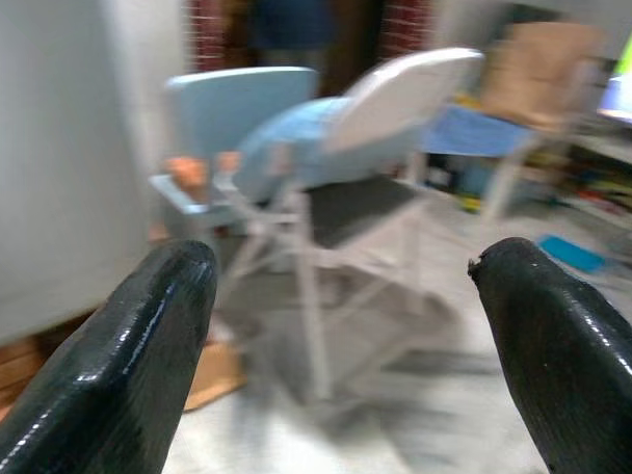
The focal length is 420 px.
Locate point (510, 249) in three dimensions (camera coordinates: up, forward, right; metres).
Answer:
(-0.003, 0.092, 0.043)

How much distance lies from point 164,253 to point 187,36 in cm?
112.8

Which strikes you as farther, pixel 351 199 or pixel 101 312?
pixel 351 199

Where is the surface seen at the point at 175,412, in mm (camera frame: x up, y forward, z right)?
(-33, 79, -27)

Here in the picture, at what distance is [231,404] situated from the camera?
933 millimetres

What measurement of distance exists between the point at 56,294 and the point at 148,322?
887 mm

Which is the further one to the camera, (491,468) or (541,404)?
(491,468)

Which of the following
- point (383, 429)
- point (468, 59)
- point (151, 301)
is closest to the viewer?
point (151, 301)

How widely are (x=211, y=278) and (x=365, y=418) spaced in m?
0.929

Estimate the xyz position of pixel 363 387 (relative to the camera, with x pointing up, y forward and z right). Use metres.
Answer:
(-0.355, 0.989, 0.112)

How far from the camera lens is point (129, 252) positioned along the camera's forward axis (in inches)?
34.32

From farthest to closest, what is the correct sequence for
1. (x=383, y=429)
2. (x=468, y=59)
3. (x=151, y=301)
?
(x=383, y=429), (x=468, y=59), (x=151, y=301)

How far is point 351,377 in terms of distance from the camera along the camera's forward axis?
1.009m

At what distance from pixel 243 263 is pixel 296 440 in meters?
0.396

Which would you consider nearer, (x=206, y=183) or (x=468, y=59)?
(x=468, y=59)

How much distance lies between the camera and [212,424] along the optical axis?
35.19 inches

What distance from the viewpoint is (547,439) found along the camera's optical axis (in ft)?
0.248

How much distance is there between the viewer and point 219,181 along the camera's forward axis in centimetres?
103.1

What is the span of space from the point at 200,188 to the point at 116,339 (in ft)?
3.378

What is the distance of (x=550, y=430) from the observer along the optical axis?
0.074m

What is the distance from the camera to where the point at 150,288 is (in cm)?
7.1

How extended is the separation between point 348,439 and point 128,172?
70.9 centimetres

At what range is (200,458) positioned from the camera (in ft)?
2.749
